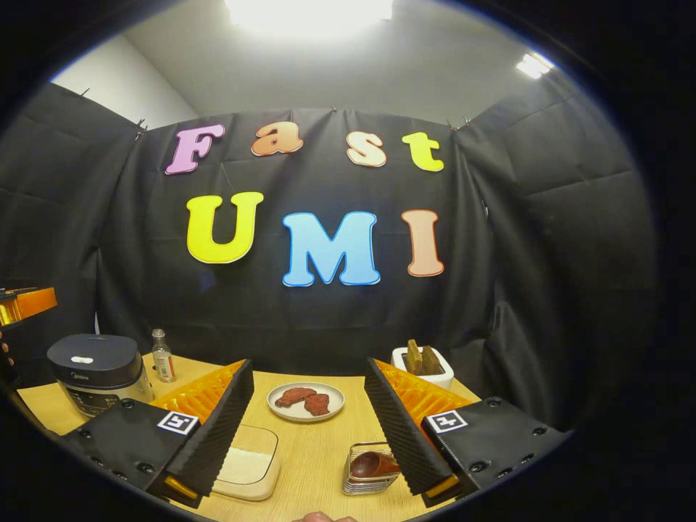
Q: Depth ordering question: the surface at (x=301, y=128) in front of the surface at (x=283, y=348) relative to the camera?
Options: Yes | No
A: No
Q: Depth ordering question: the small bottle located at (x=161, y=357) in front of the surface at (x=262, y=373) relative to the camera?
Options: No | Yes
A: Yes
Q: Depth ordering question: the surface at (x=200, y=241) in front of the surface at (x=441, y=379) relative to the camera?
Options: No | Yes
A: No
